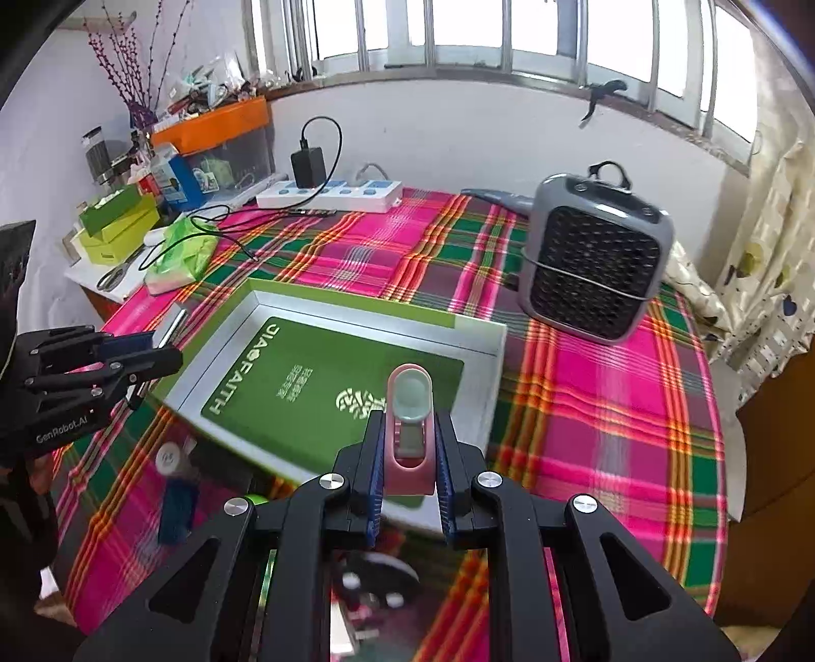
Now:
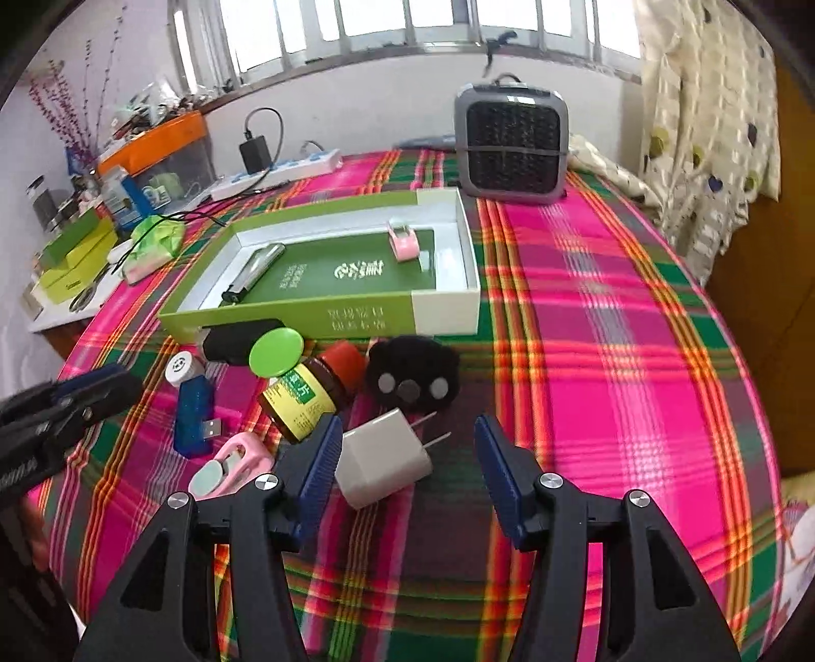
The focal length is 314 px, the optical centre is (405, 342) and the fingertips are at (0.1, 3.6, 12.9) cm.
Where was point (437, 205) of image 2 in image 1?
[476, 337]
